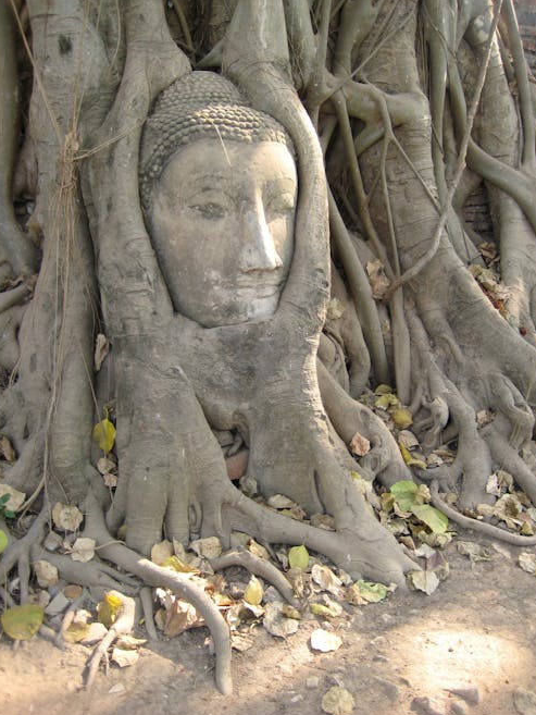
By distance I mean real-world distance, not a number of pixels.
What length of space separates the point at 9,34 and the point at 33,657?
3.05 meters

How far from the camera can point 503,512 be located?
3.11 meters

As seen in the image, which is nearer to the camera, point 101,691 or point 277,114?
point 101,691

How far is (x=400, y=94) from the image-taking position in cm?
391

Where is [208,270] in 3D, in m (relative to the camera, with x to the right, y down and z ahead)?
(-0.26, -0.38, 2.85)

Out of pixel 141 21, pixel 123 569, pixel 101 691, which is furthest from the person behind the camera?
pixel 141 21

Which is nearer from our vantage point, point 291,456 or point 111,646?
point 111,646

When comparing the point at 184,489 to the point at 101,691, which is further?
the point at 184,489

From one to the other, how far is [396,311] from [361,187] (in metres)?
0.77

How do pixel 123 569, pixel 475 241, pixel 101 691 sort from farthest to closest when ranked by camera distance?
pixel 475 241 > pixel 123 569 > pixel 101 691

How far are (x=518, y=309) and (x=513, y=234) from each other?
2.05 feet

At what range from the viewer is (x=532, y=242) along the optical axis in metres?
4.30

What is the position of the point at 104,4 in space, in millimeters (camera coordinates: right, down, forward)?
(-759, -1640, 3034)

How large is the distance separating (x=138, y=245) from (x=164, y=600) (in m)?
1.42

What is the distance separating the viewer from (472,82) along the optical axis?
4519 mm

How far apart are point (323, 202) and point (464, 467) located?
59.0 inches

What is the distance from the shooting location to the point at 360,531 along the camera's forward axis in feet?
8.82

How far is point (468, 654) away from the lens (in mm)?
2226

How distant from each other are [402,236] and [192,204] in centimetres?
157

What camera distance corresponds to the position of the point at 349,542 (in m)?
2.67

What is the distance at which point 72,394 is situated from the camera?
284 cm

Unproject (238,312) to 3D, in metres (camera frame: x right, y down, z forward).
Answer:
(-0.13, -0.20, 2.89)

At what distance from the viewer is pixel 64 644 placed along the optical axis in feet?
7.23
